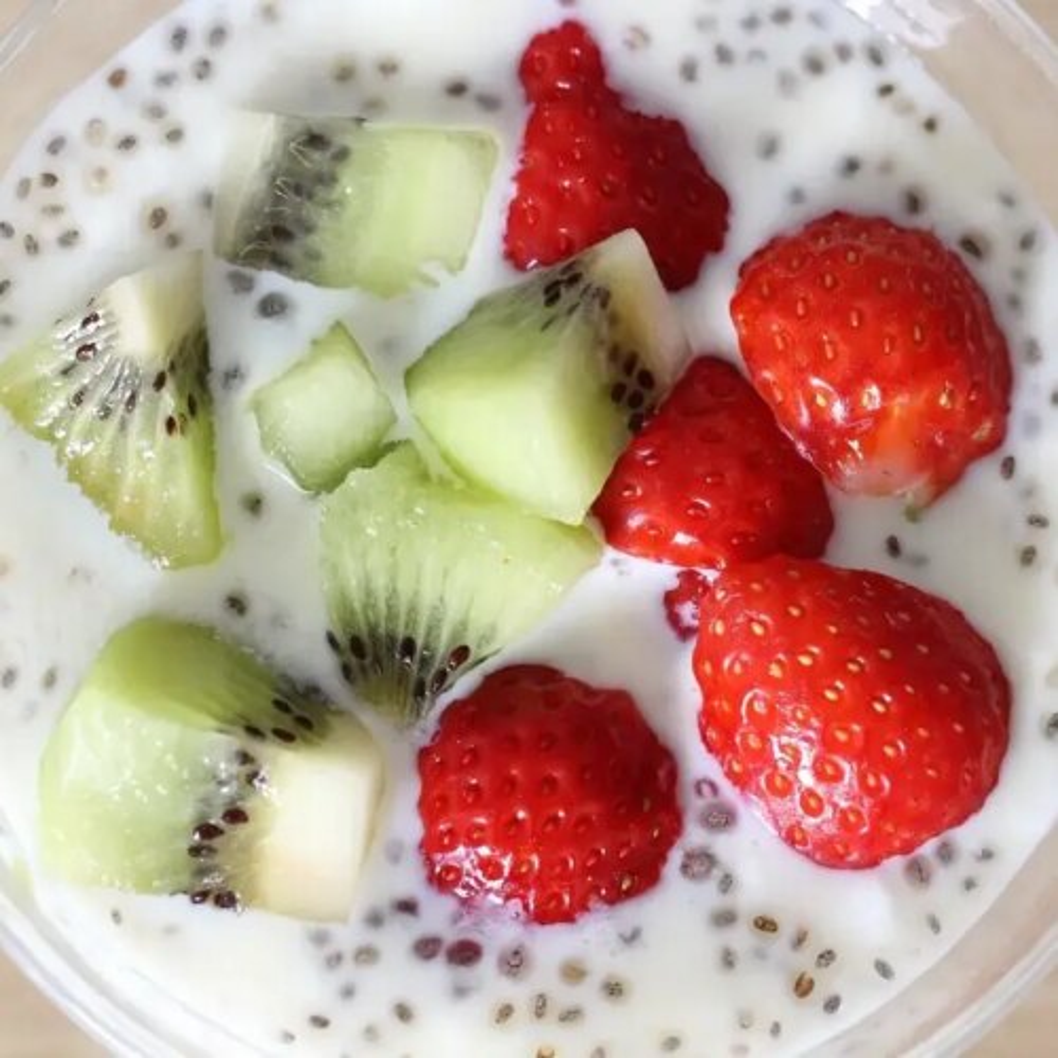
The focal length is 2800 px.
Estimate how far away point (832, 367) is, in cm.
22.5
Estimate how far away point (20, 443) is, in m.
0.241
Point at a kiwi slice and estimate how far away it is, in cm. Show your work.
Position in the image: (208, 779)
Endpoints: (56, 733), (369, 834)
Apparent size = √((369 − 56)² + (834 − 733)²) = 329 px
Physical size ≈ 2.7 cm
Depth = focal length × physical size ÷ apparent size = 2800 × 2.7 ÷ 329 = 23.0 cm
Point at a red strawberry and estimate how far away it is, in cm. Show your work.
Position in the image: (849, 707)
Endpoints: (707, 595), (976, 809)
Apparent size = √((976 − 707)² + (809 − 595)²) = 344 px
Physical size ≈ 2.7 cm
Depth = focal length × physical size ÷ apparent size = 2800 × 2.7 ÷ 344 = 22.0 cm
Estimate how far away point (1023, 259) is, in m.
0.240
